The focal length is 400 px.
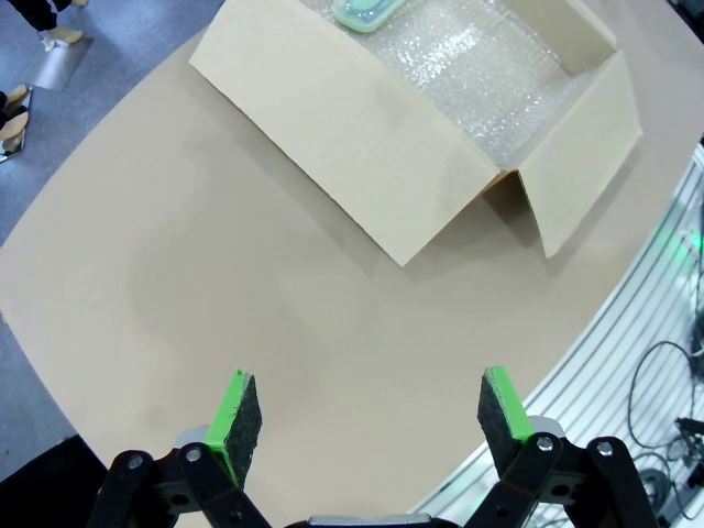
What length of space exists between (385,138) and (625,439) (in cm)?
63.5

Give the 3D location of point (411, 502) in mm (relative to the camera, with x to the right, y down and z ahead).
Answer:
(67, 257, 387)

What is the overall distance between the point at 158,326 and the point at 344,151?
0.879 feet

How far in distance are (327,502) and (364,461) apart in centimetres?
6.5

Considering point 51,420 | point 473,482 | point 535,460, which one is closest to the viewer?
point 535,460

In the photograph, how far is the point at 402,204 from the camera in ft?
1.17

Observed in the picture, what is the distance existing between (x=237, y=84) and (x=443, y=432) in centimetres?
43.1

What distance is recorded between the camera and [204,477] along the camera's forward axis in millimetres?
83

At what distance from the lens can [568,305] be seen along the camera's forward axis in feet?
1.34

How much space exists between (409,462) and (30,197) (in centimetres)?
193.6

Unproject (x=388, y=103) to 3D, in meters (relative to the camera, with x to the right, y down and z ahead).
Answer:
(0.033, -0.147, 0.331)

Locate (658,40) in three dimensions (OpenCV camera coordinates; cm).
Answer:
(52.7, -39.5, 45.0)

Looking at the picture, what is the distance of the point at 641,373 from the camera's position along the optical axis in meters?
0.54

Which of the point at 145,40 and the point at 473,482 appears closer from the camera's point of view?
the point at 473,482

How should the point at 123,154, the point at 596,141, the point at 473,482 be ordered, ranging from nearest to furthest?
the point at 596,141
the point at 123,154
the point at 473,482

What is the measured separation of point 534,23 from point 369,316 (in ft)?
1.38

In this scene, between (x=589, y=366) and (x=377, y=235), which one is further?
(x=589, y=366)

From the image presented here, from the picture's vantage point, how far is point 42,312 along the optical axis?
0.39 m

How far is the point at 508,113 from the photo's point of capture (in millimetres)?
412

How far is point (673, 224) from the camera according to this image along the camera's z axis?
56.4 centimetres

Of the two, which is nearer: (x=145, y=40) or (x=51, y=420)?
(x=51, y=420)

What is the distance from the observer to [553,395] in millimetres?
530

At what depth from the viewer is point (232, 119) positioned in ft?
1.36
